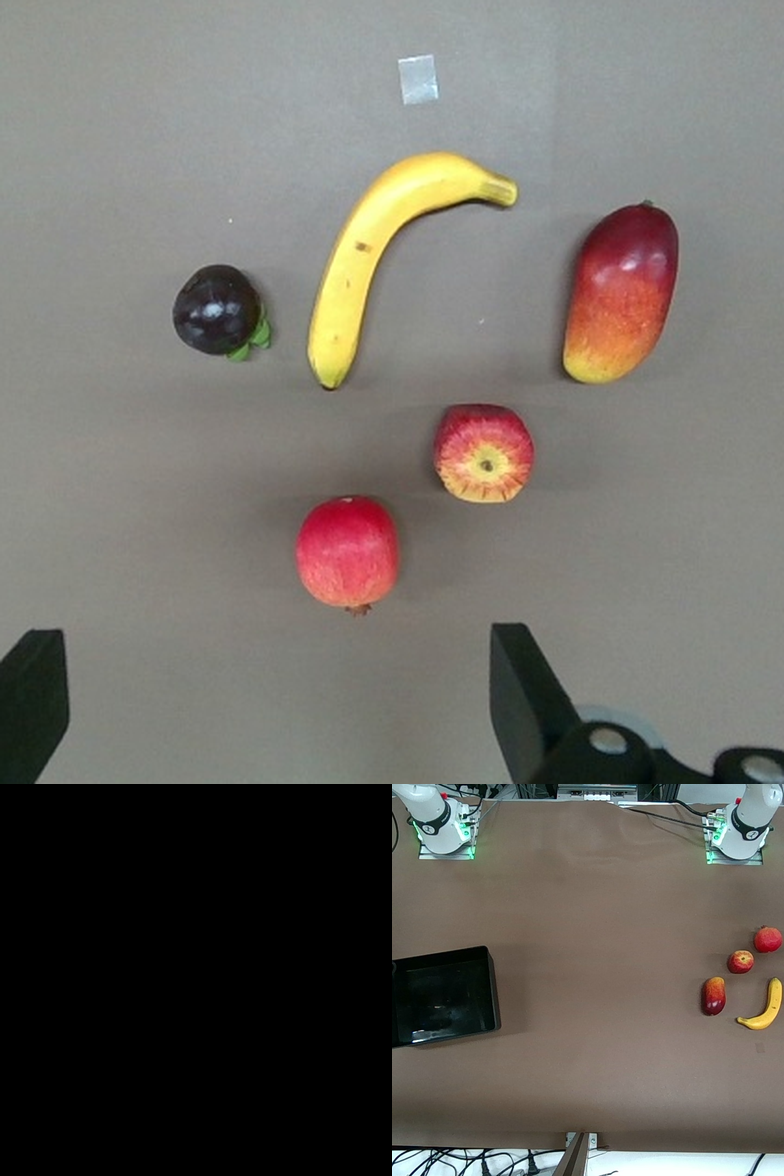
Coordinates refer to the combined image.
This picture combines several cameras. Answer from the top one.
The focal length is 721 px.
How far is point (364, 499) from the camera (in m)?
0.536
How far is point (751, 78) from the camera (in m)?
0.467
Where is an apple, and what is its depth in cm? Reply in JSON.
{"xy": [486, 452], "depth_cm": 46.9}
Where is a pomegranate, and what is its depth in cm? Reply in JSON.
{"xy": [347, 551], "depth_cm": 49.5}
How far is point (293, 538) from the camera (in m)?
0.567
